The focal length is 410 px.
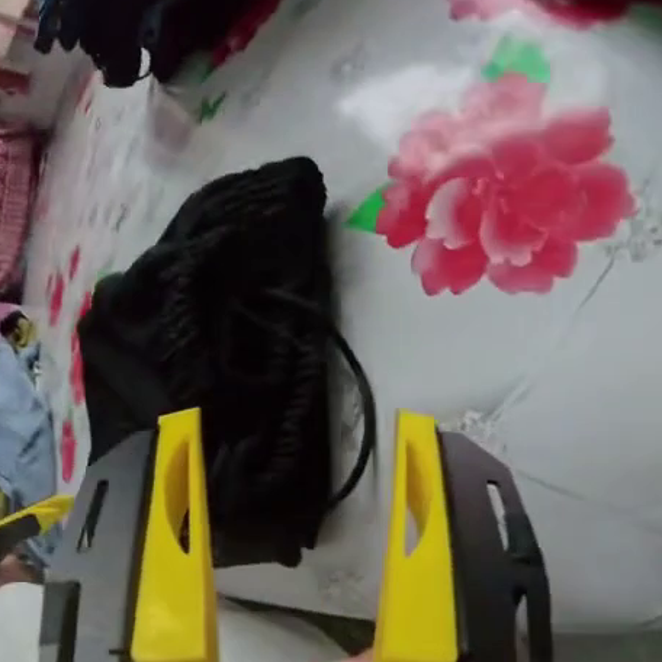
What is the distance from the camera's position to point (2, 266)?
4.792 feet

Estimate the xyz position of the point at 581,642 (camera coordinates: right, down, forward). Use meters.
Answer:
(0.117, 0.125, 0.126)

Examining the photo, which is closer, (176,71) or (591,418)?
(591,418)

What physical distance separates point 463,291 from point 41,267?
1475mm

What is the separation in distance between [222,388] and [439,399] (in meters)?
0.117

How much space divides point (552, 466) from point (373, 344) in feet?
0.381

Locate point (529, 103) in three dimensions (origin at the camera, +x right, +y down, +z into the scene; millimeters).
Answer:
(109, -128, 200)

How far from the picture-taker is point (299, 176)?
253 mm

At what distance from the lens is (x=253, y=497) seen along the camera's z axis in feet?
0.662

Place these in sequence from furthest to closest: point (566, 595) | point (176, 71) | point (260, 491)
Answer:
point (176, 71) > point (260, 491) > point (566, 595)

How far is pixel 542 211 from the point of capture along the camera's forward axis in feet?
0.611

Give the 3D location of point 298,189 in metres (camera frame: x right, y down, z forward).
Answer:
(-0.019, -0.088, 0.252)

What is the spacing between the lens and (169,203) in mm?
465

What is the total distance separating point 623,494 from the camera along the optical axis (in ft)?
0.444

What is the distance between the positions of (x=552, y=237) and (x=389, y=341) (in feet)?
0.331

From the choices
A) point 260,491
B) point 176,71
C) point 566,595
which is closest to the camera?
point 566,595

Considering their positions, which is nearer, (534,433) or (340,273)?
(534,433)

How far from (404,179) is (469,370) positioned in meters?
0.123

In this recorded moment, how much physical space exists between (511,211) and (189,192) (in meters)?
0.351

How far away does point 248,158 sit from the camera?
36.3cm

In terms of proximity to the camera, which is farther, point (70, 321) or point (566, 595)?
point (70, 321)

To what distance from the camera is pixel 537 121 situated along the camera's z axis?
195mm

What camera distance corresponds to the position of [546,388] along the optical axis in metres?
0.168
